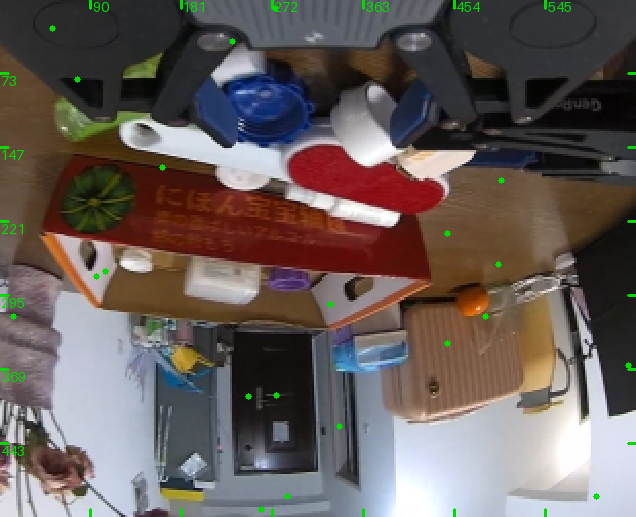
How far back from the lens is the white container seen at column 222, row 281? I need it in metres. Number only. 0.390
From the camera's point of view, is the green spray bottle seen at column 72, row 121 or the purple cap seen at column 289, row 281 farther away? purple cap
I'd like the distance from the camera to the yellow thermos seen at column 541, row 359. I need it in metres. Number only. 0.666
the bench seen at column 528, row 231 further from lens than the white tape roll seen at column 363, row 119 Yep.
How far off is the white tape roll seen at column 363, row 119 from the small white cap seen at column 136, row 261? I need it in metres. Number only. 0.327
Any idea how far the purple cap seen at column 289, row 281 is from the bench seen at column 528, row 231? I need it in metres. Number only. 0.330
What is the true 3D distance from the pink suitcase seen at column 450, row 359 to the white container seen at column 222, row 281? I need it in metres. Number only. 0.456
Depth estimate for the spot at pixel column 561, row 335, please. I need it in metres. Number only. 3.109
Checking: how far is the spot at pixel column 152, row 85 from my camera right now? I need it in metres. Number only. 0.076
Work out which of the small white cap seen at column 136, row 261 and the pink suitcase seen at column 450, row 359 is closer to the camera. small white cap
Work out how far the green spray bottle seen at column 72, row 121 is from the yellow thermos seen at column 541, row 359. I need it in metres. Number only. 0.917
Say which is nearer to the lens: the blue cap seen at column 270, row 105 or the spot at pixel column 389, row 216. blue cap seen at column 270, row 105
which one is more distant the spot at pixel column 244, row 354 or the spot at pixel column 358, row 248 spot at pixel column 244, row 354
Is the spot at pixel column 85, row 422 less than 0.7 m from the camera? Nope.
